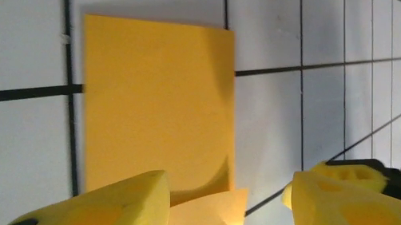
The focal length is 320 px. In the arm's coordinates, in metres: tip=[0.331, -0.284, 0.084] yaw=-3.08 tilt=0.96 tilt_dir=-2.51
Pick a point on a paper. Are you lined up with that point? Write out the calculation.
Paper: pixel (158, 106)
Where the gripper would land if lowered vertically: (101, 146)
Gap right in the image ≈ 0.031 m
Gap up in the image ≈ 0.015 m
Image right, in the arm's axes = (cos(yaw), sin(yaw)) = (cos(-3.08), sin(-3.08)) = (-0.998, -0.062)
Image up, in the arm's axes = (-sin(yaw), cos(yaw)) = (0.062, -0.998)
Move = gap right * image right + gap up * image up = 0.031 * (-0.998, -0.062) + 0.015 * (0.062, -0.998) = (-0.030, -0.017) m
Goal = tip + move = (0.331, -0.284) + (-0.030, -0.017) = (0.301, -0.301) m
Length of the move = sqrt((-0.030)^2 + (-0.017)^2) = 0.034 m
Lined up (within 0.02 m)? 0.034 >= 0.02, so no
